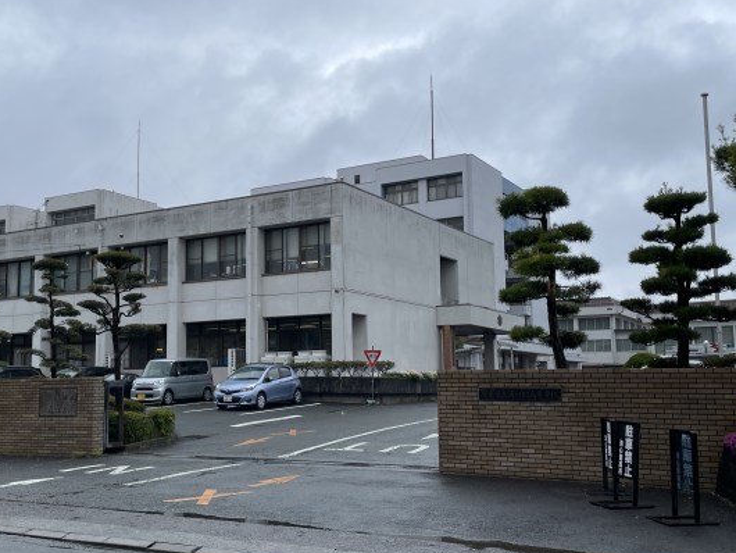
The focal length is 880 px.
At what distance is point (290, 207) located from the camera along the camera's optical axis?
4324 cm

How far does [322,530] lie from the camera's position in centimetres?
1065

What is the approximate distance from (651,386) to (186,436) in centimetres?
1322

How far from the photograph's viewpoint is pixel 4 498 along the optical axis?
13410 mm

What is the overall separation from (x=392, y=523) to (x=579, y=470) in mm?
4431

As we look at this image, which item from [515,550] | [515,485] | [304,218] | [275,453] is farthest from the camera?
[304,218]

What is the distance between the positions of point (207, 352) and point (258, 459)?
27965mm

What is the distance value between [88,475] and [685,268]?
39.5ft

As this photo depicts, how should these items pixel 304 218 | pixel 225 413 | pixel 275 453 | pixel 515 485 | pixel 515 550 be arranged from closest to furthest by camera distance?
pixel 515 550 → pixel 515 485 → pixel 275 453 → pixel 225 413 → pixel 304 218

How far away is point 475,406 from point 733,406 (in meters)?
4.06

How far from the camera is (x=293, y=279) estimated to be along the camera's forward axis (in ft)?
141

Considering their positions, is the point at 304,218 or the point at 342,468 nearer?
the point at 342,468

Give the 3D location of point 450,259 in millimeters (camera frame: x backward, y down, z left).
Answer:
(-53824, -1038, -4954)

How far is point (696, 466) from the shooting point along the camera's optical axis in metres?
10.5

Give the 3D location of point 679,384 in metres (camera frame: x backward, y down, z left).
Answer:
(-13.72, 1.64, -4.71)

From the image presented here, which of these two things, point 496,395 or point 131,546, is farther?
point 496,395

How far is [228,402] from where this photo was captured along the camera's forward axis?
31.6 meters

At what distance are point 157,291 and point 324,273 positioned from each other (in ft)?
33.9

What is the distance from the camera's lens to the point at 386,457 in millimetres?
18227

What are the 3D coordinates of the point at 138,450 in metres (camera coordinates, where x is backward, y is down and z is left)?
(-19.89, 4.01, 5.29)

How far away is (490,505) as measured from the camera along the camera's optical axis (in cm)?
1225

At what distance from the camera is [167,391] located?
35.1 metres
